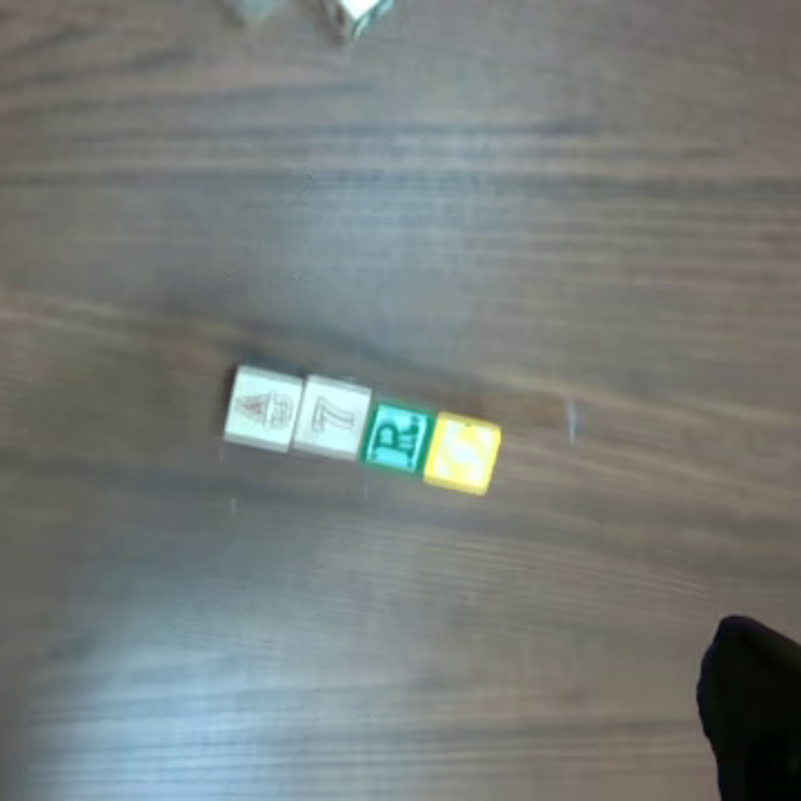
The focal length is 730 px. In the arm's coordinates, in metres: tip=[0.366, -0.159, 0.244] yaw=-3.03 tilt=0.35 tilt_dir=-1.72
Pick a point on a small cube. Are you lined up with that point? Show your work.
Small cube: pixel (265, 392)
Where the gripper would land: (265, 419)
Error right in the image ≈ 0.000 m
Error up in the image ≈ 0.012 m
Image right, in the arm's axes = (cos(yaw), sin(yaw)) = (cos(-3.03), sin(-3.03)) = (-0.994, -0.111)
Image up, in the arm's axes = (-sin(yaw), cos(yaw)) = (0.111, -0.994)
Move = error right × image right + error up × image up = 0.000 × (-0.994, -0.111) + 0.012 × (0.111, -0.994) = (0.001, -0.012) m
Target = tip + move = (0.366, -0.159) + (0.001, -0.012) = (0.367, -0.171) m
Length of the move = √(0.001² + (-0.012)²) = 0.012 m
Lined up (within 0.02 m)? 0.012 < 0.02, so yes
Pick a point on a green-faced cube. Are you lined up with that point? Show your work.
Green-faced cube: pixel (399, 426)
Where the gripper would land: (265, 419)
Error right in the image ≈ 0.059 m
Error up in the image ≈ -0.003 m
Image right, in the arm's axes = (cos(yaw), sin(yaw)) = (cos(-3.03), sin(-3.03)) = (-0.994, -0.111)
Image up, in the arm's axes = (-sin(yaw), cos(yaw)) = (0.111, -0.994)
Move = error right × image right + error up × image up = 0.059 × (-0.994, -0.111) + (-0.003) × (0.111, -0.994) = (-0.059, -0.004) m
Target = tip + move = (0.366, -0.159) + (-0.059, -0.004) = (0.307, -0.163) m
Length of the move = √((-0.059)² + (-0.004)²) = 0.059 m
Lined up (within 0.02 m)? 0.059 ≥ 0.02, so no
